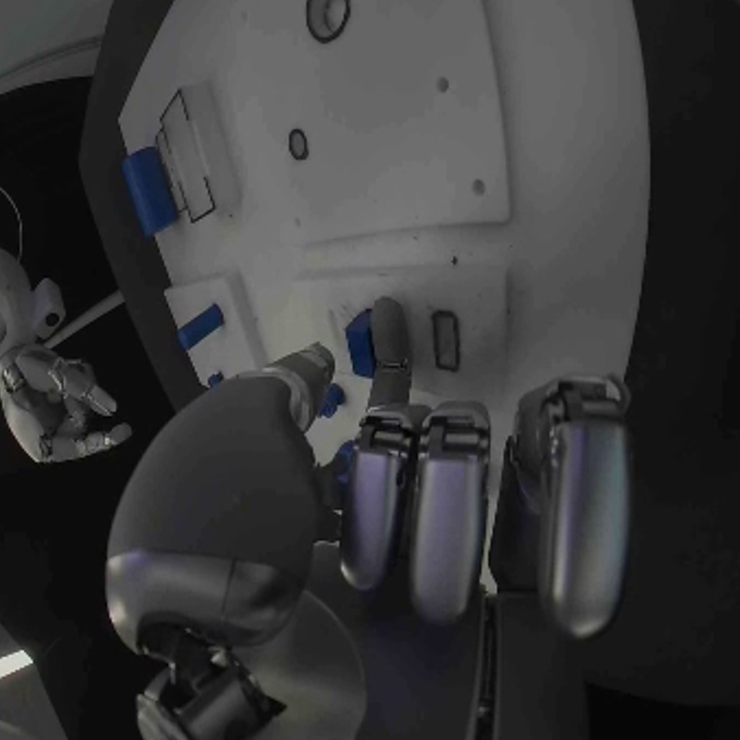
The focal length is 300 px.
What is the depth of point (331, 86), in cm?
10.2
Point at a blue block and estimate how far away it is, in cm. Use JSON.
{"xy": [143, 171], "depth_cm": 20.2}
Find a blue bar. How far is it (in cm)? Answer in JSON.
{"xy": [209, 320], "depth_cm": 23.5}
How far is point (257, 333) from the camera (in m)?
0.243
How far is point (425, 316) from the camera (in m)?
0.128
